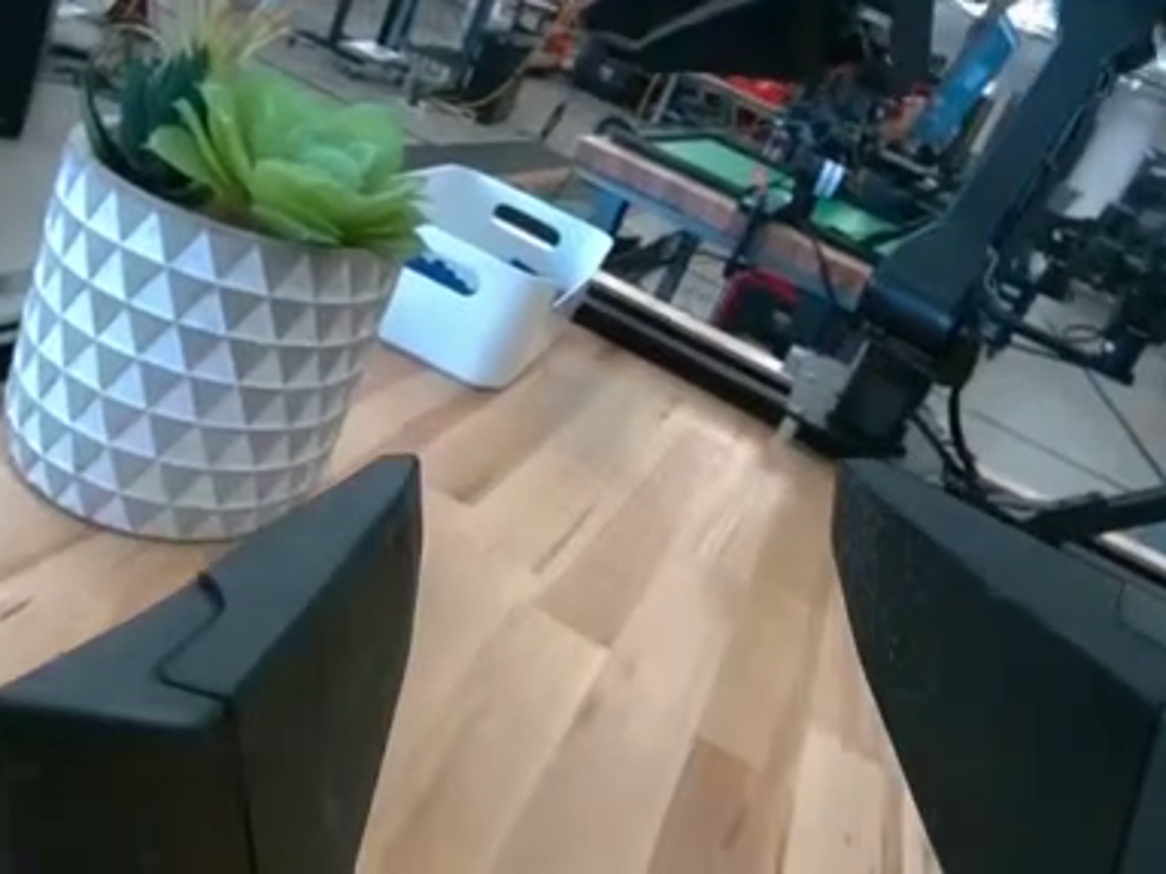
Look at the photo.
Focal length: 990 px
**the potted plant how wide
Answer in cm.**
Close to 11.9 cm.

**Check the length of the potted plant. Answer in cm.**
About 17.4 cm, I think.

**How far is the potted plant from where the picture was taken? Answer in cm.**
It's roughly 32.9 cm from the lens.

